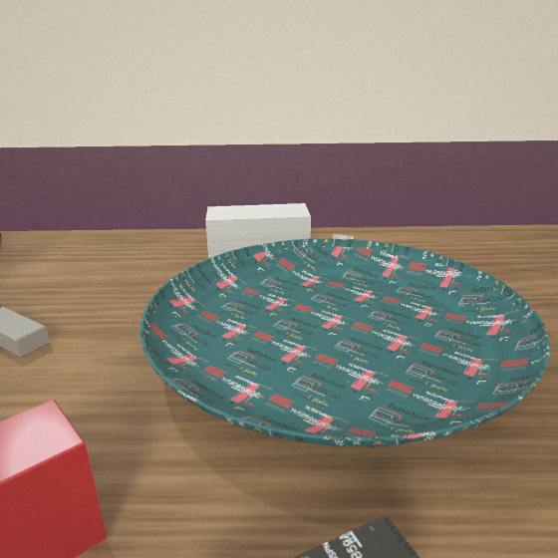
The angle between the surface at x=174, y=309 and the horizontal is 31 deg.
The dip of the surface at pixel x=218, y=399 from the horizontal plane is 23 deg.
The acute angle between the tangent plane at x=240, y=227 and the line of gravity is 0 deg.
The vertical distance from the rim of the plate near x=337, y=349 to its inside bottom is 0.023 meters.
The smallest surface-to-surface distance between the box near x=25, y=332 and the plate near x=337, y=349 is 0.078 meters.
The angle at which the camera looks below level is 25 deg.
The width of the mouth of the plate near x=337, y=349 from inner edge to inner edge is 0.270 meters.
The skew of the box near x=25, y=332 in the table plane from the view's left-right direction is 34 deg.
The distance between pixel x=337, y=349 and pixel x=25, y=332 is 0.223 meters.
